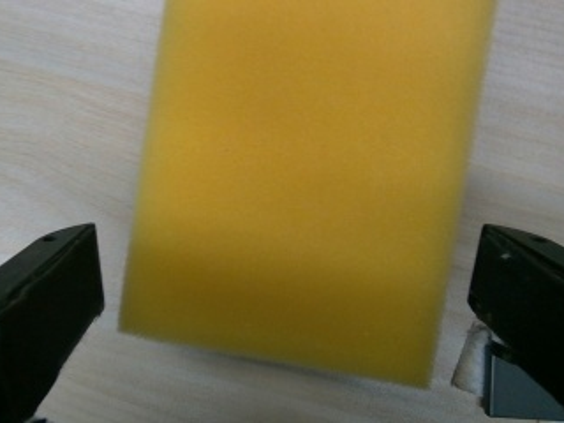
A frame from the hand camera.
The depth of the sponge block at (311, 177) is 85mm.
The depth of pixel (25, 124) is 115mm.
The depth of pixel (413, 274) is 85mm.
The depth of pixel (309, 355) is 86mm.
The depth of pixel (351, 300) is 85mm.
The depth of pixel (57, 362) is 66mm.
